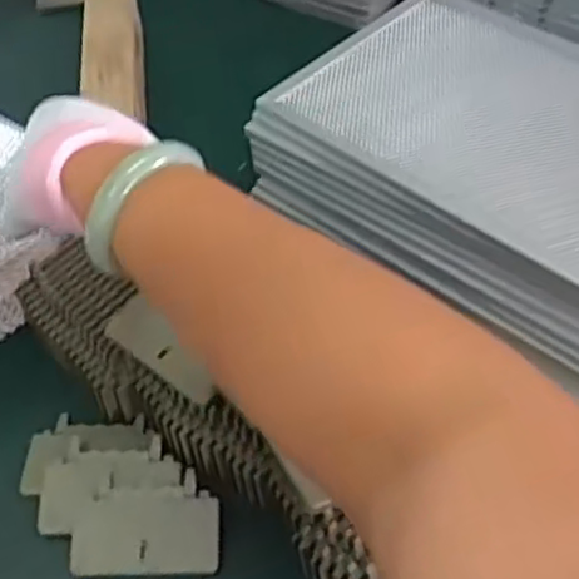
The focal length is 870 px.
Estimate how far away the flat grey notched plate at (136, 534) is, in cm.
50.6
